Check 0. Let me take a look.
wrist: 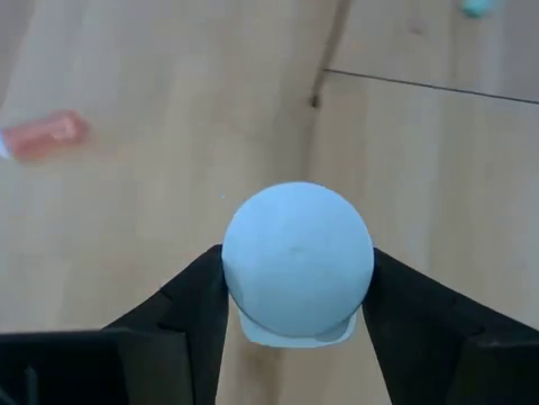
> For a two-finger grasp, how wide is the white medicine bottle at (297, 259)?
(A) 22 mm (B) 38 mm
(B) 38 mm
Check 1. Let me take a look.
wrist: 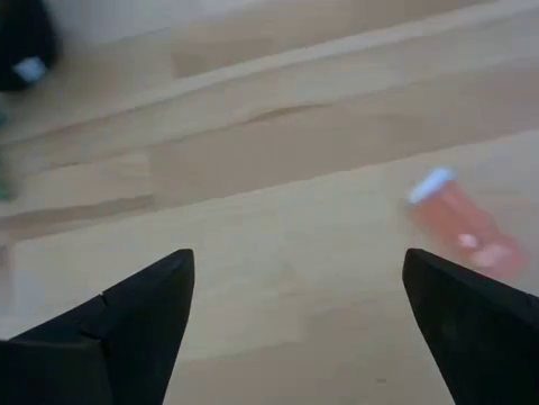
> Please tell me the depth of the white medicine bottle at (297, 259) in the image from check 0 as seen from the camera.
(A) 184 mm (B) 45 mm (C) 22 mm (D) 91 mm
(D) 91 mm
